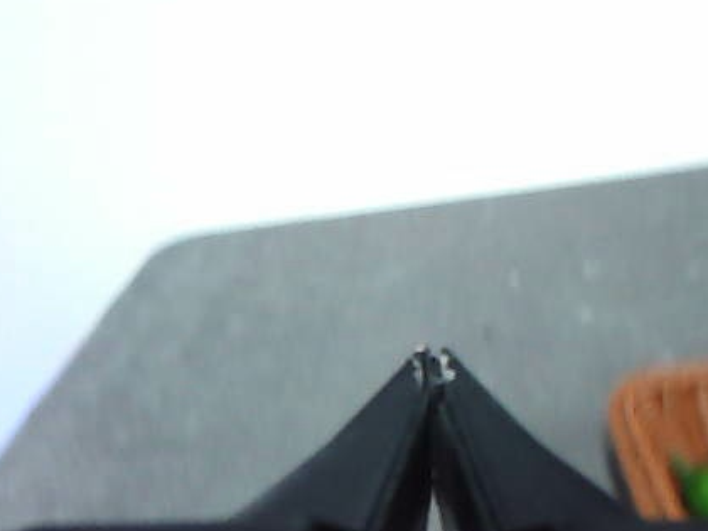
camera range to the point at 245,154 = 793 millimeters.
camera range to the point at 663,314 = 548 millimeters.
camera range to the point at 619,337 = 533 millimeters.
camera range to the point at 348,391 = 545 millimeters.
